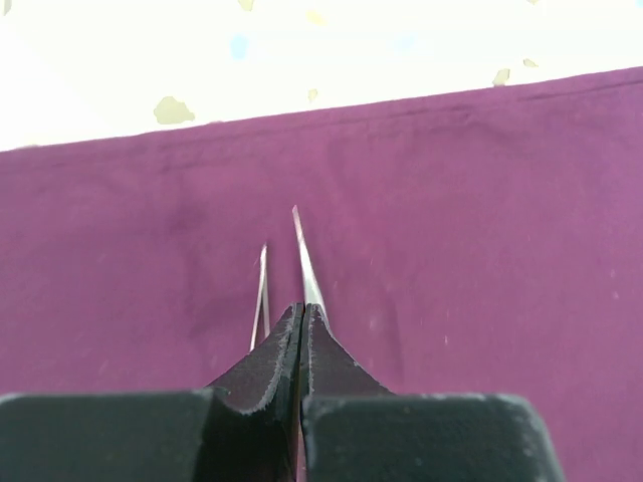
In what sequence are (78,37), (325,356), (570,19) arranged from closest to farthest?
(325,356) < (78,37) < (570,19)

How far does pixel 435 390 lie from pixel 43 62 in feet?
0.895

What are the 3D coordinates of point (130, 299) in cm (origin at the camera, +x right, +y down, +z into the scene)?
(-10.4, 2.9, 20.5)

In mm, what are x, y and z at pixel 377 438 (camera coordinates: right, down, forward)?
(4, 16, 31)

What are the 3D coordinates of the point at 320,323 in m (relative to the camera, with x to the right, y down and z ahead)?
(-0.002, 0.024, 0.119)

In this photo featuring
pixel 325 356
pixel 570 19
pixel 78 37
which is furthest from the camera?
pixel 570 19

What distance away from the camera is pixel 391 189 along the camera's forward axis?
21.6 centimetres

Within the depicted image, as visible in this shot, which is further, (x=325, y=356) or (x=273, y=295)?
(x=273, y=295)

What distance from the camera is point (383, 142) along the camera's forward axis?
0.214 m

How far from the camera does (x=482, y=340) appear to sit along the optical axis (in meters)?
0.228

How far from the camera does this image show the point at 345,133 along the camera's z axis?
211 mm

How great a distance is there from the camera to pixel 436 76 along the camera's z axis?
0.708 feet

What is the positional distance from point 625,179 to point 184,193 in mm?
254

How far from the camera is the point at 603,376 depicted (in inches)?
9.38

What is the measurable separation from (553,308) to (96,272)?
10.14 inches

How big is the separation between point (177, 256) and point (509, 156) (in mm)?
193

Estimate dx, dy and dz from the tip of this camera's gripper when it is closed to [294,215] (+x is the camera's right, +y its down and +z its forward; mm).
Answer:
(-10, -40, 63)

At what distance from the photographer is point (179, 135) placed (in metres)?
0.202

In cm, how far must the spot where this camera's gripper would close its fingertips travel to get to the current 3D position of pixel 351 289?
7.2

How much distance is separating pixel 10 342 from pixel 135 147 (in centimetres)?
12.0

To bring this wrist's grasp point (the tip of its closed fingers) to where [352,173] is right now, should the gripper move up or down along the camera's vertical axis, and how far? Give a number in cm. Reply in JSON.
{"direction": "up", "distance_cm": 6.3}

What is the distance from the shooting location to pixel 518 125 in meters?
0.222

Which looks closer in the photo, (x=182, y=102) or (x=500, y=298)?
(x=182, y=102)

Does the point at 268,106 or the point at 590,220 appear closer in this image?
the point at 268,106

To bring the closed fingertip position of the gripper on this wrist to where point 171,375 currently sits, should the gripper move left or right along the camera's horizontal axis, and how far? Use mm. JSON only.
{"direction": "left", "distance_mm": 77}

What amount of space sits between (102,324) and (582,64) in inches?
11.98

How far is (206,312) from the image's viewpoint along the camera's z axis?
210 millimetres
